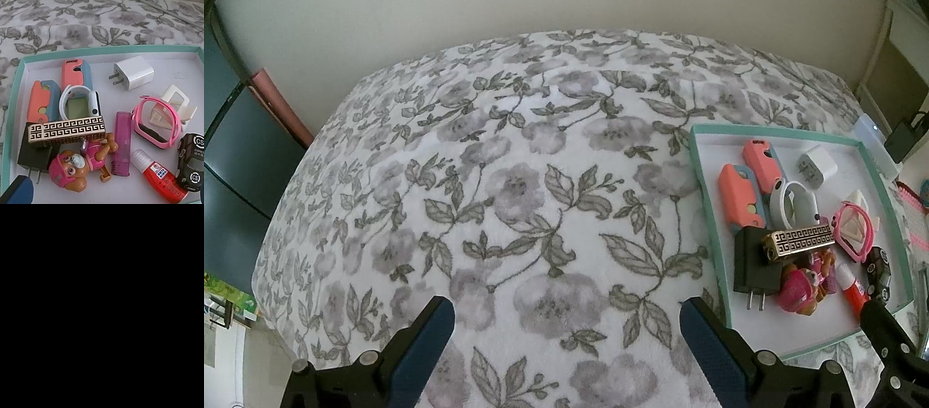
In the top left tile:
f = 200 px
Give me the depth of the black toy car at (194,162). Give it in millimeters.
196 mm.
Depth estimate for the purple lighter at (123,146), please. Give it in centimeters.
It's about 22.9 cm away.
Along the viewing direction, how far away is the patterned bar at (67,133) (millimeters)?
Approximately 197 mm.
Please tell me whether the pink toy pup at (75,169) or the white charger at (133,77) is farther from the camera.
The white charger, by depth.
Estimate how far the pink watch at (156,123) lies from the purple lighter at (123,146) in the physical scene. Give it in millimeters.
Roughly 53 mm in a straight line.
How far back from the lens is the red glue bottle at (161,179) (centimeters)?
20.0 cm from the camera.
